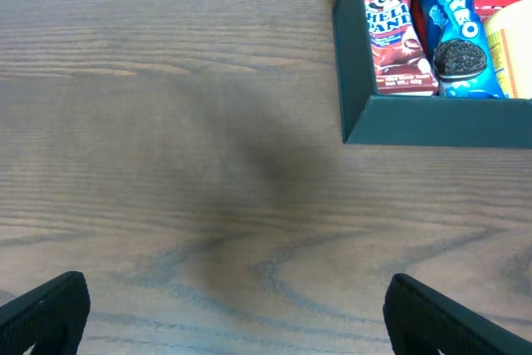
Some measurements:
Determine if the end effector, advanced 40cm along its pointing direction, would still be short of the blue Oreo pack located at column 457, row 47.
Nope.

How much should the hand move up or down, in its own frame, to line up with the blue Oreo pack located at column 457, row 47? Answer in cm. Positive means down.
-5.0

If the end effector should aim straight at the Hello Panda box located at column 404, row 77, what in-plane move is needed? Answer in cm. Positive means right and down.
(15.1, -2.5)

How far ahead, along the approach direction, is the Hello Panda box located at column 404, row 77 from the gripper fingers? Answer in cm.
22.3

